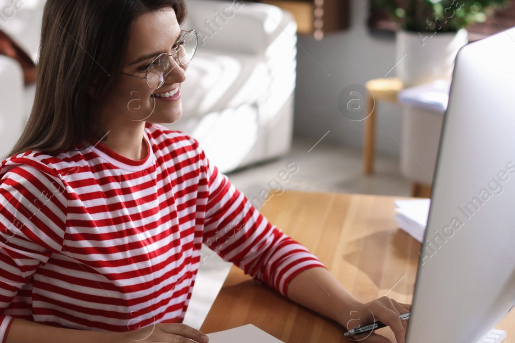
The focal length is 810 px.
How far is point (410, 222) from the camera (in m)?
1.417
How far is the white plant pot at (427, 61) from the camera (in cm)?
339.3
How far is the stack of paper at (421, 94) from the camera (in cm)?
322.4
